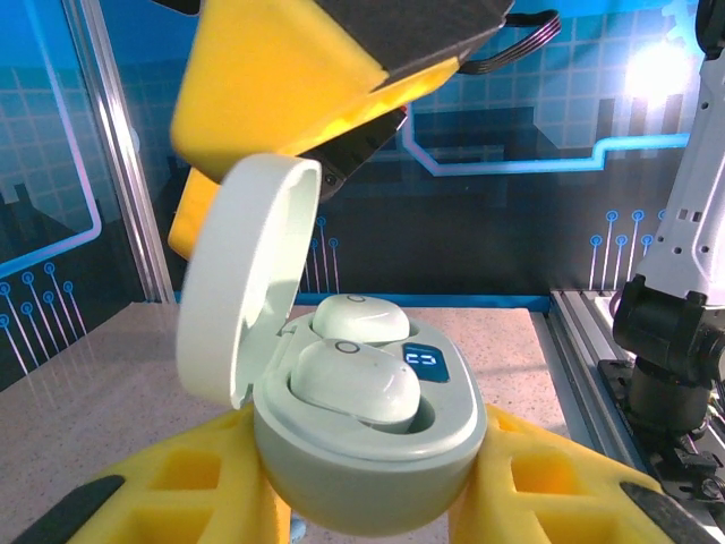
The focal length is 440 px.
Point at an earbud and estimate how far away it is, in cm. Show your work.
Location: (343, 376)
Endpoints: (299, 360), (419, 404)
Size in pixels = √((419 − 299)² + (404 − 360)²) = 128 px
Actual size ≈ 2.0 cm
Depth = focal length × actual size / size in pixels = 440 × 2.0 / 128 = 6.9 cm
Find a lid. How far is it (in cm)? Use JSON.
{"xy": [253, 244], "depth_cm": 5.7}
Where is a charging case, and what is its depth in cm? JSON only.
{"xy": [364, 481], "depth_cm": 5.9}
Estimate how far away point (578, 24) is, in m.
0.593
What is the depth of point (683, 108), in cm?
60.8
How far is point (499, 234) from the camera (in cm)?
71.8
